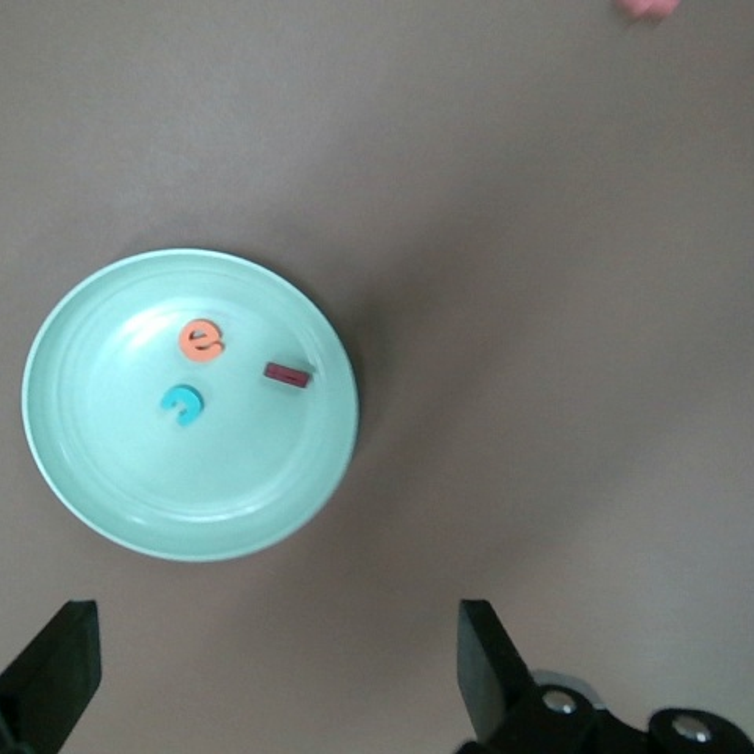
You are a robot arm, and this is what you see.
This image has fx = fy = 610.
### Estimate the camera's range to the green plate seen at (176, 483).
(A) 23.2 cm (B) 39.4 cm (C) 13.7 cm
B

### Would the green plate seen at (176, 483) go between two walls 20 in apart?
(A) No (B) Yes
B

